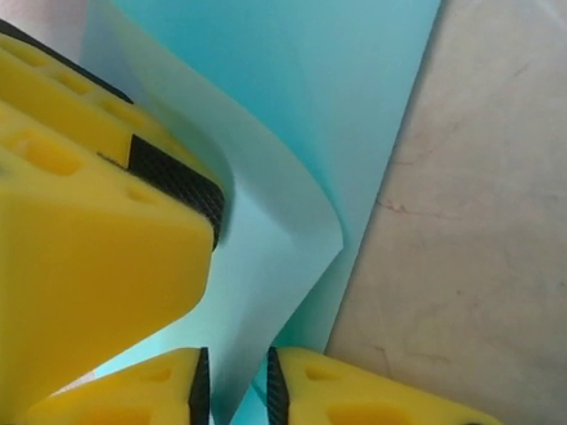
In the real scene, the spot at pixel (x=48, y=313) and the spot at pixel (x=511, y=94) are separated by 2.5 inches, point to point.
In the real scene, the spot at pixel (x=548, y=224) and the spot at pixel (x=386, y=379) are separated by 1.2 inches, point to point.
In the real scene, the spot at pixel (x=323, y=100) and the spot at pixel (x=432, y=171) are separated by 0.8 inches, point to point.
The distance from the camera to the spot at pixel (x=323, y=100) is 3.3 inches.
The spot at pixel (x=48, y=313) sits 2.3 inches from the camera.
